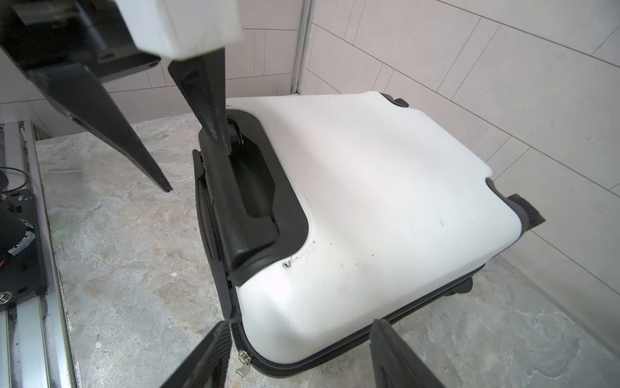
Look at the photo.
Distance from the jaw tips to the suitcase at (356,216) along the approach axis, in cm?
10.4cm

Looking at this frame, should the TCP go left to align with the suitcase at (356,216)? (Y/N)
N

